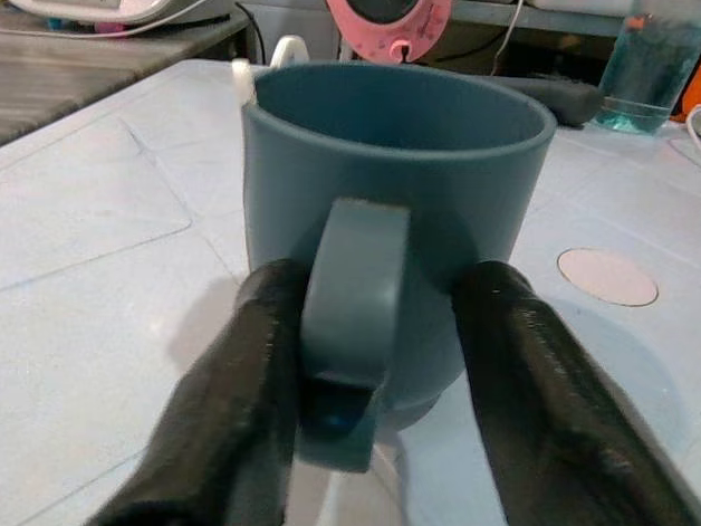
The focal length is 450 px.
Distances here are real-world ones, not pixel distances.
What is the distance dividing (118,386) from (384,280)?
0.361ft

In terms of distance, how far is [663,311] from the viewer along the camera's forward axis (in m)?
0.200

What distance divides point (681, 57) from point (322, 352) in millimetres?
462

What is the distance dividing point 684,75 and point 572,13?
0.462ft

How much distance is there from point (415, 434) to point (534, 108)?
100 mm

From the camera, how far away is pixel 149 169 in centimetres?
27.4

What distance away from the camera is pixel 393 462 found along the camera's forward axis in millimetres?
130

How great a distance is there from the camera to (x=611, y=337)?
18.3cm

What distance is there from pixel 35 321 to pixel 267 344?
13.8 cm

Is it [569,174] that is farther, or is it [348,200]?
[569,174]

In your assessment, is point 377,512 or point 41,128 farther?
point 41,128

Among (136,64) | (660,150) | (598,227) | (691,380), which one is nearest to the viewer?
(691,380)

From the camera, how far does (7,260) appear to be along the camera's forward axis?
188 millimetres

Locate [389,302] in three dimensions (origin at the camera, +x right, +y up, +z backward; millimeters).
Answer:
(6, -6, -71)

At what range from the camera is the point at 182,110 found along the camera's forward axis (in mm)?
373

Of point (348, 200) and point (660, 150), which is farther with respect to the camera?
point (660, 150)

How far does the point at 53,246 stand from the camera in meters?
0.199

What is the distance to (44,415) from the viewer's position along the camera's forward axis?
13.0 cm

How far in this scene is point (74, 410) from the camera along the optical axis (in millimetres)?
132

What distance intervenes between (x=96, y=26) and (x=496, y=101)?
2.036 feet

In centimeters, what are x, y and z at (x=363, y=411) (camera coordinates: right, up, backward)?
(0.2, -2.6, -7.9)

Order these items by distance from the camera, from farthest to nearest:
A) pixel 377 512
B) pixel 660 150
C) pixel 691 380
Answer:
pixel 660 150 → pixel 691 380 → pixel 377 512

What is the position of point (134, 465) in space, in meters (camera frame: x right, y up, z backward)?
(-0.059, -0.055, -0.121)
